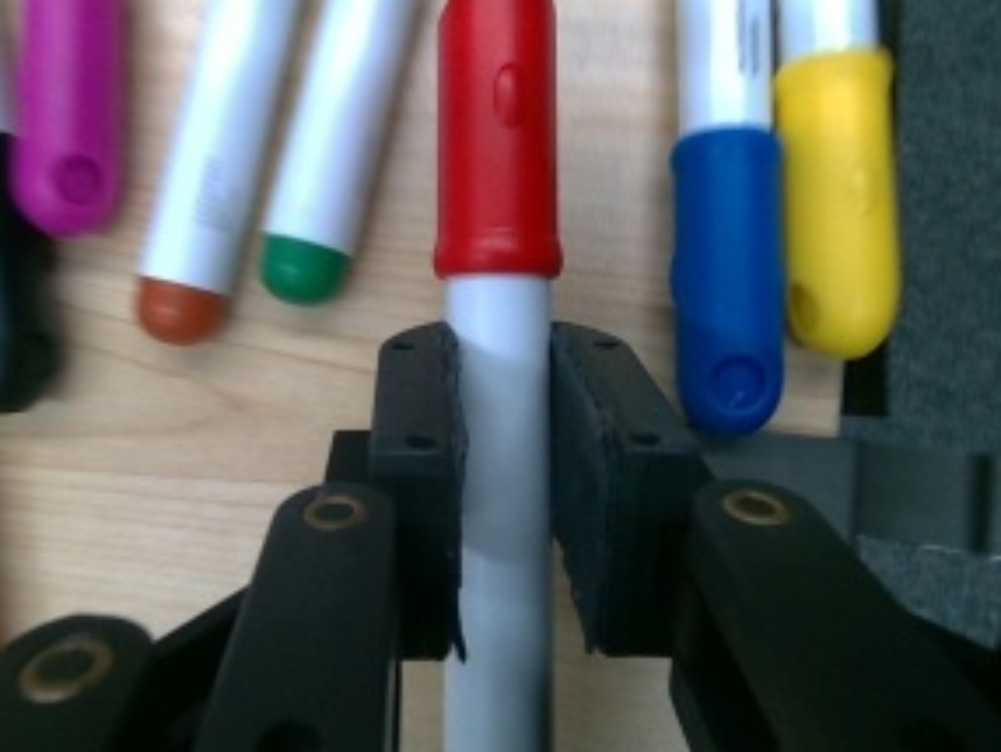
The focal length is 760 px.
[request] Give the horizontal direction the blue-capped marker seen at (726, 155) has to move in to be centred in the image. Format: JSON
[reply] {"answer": "left"}
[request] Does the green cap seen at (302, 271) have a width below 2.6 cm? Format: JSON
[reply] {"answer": true}
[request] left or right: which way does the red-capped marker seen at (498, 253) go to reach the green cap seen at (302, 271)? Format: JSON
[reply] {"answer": "left"}
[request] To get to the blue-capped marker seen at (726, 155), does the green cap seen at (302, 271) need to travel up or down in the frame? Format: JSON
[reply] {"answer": "up"}
